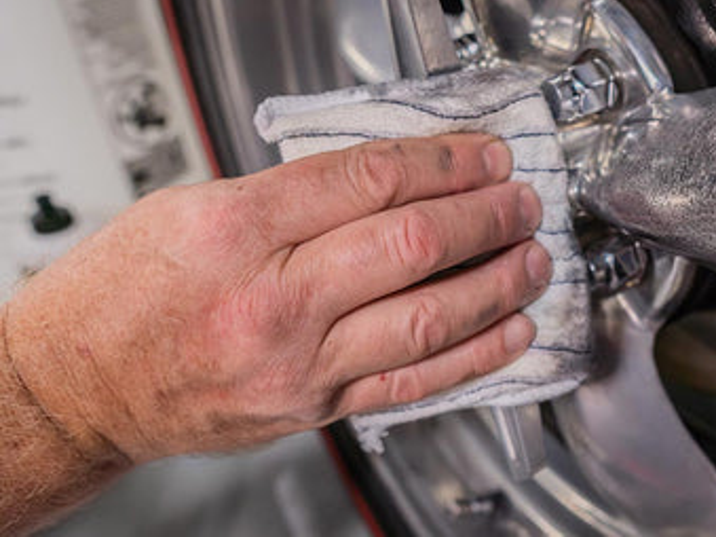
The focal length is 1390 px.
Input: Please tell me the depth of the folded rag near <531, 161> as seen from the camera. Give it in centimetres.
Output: 47.9 centimetres
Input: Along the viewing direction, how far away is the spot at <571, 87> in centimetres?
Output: 49.6 centimetres
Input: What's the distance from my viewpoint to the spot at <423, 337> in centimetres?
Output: 46.7 centimetres
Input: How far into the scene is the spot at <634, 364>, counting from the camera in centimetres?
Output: 55.2 centimetres
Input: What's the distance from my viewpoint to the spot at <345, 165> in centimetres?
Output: 45.4 centimetres
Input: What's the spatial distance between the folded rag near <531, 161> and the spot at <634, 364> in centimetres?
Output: 11.3 centimetres
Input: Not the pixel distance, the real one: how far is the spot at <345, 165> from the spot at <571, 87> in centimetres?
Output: 9.2 centimetres
